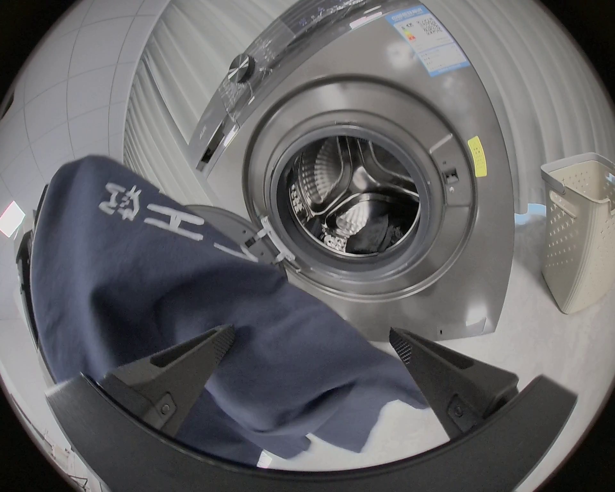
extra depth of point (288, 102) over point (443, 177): 3 centimeters
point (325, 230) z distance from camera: 69 centimeters
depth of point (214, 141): 31 centimeters
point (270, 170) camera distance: 32 centimeters
